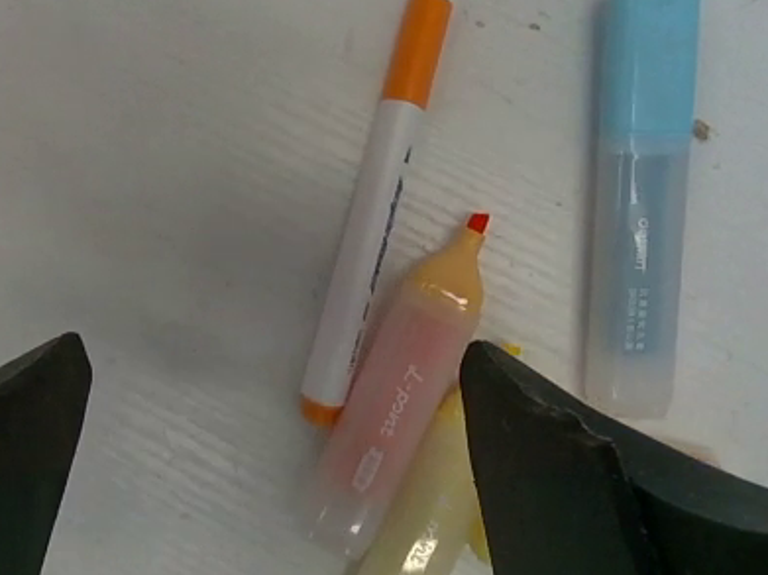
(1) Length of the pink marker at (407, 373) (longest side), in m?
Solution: 0.103 m.
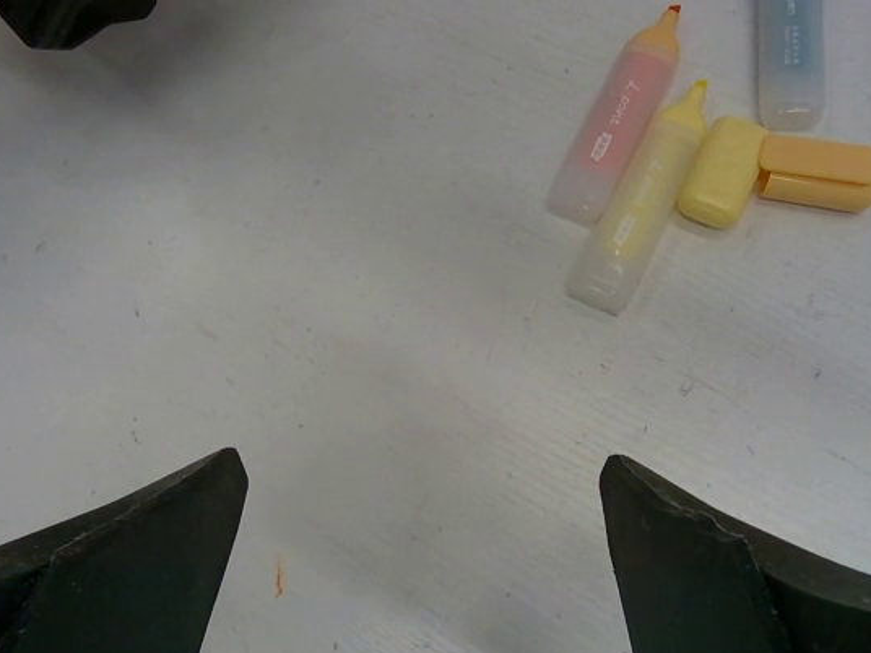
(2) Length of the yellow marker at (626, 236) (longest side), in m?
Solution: 0.103 m.
